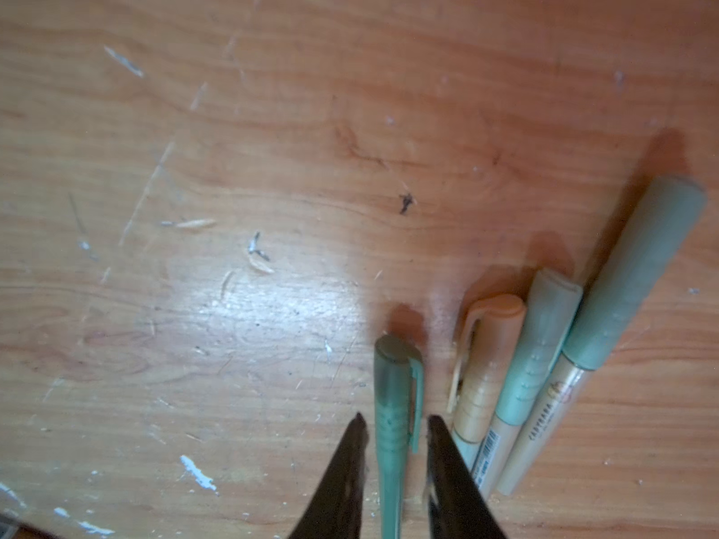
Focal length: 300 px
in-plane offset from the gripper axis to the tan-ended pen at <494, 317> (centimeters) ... right: 3.1 and up: 3.1
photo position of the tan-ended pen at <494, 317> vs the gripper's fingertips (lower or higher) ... higher
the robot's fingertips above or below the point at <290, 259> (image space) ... below
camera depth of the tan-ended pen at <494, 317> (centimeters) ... 9.4
